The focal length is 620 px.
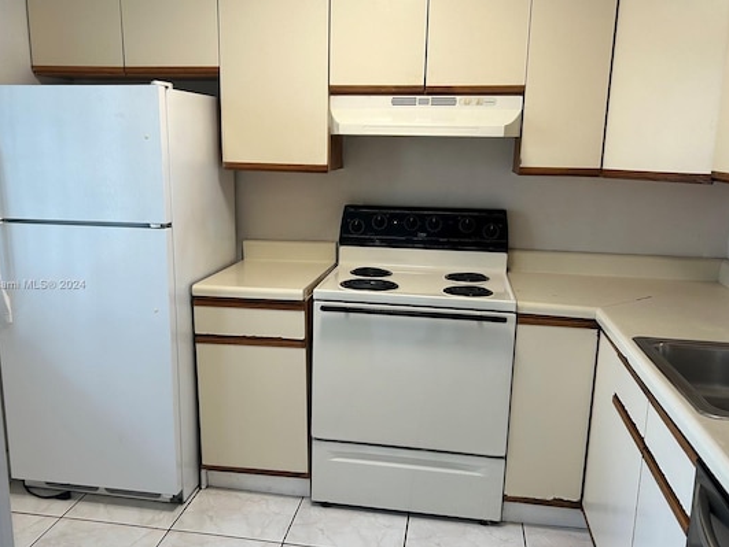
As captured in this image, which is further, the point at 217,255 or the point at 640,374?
the point at 217,255

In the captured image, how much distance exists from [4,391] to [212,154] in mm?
1261

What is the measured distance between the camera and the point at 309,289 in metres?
2.43

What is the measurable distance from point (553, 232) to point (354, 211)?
89 centimetres

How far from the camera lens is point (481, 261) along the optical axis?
275cm

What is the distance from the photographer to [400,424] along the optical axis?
238 cm

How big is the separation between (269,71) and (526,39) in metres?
0.99

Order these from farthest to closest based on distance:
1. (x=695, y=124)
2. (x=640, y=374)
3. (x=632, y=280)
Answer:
(x=632, y=280)
(x=695, y=124)
(x=640, y=374)

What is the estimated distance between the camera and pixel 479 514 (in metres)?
2.41

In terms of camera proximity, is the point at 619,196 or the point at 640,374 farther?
the point at 619,196

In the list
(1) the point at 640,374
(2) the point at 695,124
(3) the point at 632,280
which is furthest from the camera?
(3) the point at 632,280

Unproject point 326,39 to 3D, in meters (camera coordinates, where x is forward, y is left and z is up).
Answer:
(2.43, 0.15, 0.91)

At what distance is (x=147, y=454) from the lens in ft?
7.89

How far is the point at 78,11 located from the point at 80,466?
6.07 ft

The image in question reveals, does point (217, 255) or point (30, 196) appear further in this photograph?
point (217, 255)

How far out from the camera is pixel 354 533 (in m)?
2.35

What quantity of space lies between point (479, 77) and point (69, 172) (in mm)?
1552

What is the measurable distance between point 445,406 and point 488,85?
1226 mm

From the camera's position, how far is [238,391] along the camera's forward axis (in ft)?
8.17

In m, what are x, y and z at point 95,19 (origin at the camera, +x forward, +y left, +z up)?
(2.53, 1.10, 1.04)

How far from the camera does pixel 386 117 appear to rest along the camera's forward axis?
247cm

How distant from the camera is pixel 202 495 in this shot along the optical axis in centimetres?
258

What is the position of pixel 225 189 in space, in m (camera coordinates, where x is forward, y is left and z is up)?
(2.80, 0.63, 0.38)
